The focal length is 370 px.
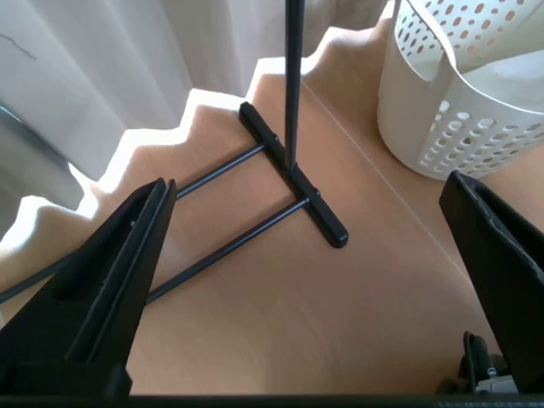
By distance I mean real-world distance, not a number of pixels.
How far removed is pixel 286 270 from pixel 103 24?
541 millimetres

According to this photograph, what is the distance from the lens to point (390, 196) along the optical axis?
81.8 centimetres

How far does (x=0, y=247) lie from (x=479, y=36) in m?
1.158

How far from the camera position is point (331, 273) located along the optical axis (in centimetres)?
76.0

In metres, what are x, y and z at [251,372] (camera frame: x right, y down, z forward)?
(-0.039, 0.316, 0.696)

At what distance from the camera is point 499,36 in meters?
0.803

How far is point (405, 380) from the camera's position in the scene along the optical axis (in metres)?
0.679

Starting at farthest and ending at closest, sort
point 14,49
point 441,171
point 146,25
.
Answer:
point 441,171 > point 146,25 > point 14,49

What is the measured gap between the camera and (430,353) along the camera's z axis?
0.695 metres

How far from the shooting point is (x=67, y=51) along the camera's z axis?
62.6 centimetres

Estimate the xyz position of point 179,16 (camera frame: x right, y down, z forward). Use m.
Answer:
(-0.170, -0.346, 0.686)

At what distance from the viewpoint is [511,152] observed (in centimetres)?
66.0

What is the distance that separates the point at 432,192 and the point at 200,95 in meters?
0.593

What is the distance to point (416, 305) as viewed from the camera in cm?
72.9

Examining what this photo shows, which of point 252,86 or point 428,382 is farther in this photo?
point 252,86

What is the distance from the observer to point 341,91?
92.9 centimetres

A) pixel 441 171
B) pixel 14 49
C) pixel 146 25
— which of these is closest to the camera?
pixel 14 49

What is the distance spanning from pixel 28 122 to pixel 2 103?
0.057 metres

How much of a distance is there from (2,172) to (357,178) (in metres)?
0.712

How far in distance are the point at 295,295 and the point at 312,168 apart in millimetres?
289

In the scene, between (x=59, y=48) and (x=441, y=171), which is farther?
(x=441, y=171)

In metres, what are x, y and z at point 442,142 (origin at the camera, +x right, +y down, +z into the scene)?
(0.310, -0.113, 0.667)

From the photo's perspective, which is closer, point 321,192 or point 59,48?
point 59,48
